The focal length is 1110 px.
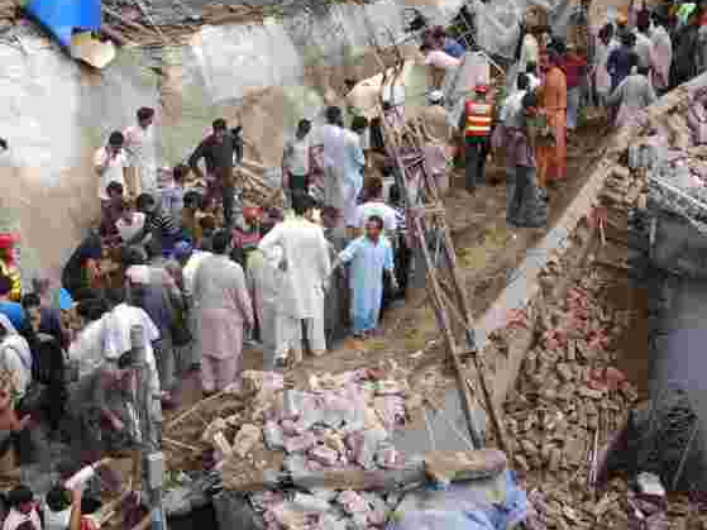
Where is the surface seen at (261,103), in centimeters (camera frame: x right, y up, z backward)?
(-110, 193, -1315)

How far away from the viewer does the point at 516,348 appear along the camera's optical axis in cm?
960

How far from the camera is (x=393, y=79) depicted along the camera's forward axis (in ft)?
40.8

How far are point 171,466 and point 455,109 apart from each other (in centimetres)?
621

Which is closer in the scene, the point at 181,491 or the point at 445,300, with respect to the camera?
the point at 181,491

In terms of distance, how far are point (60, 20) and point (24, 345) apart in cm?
502

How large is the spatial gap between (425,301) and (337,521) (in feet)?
10.4

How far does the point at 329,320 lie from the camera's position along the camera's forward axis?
9633 mm

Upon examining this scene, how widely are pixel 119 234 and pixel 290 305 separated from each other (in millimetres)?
1805

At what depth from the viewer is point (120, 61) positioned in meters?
12.2

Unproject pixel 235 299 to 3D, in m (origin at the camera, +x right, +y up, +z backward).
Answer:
(-0.90, -0.26, -8.46)

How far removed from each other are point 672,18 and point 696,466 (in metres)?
5.90

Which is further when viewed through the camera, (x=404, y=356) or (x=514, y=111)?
(x=514, y=111)

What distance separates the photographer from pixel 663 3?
1611 centimetres

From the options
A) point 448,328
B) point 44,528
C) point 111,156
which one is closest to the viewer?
point 44,528

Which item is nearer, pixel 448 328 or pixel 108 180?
pixel 448 328

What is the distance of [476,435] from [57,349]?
3.27 meters

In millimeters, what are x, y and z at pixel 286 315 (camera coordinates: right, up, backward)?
(-540, -406, -8899)

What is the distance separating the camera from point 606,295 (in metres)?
10.5

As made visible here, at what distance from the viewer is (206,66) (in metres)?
12.8

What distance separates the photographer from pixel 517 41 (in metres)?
15.5

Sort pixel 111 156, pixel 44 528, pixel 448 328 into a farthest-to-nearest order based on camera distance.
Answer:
pixel 111 156, pixel 448 328, pixel 44 528

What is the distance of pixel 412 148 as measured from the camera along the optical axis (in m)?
10.5
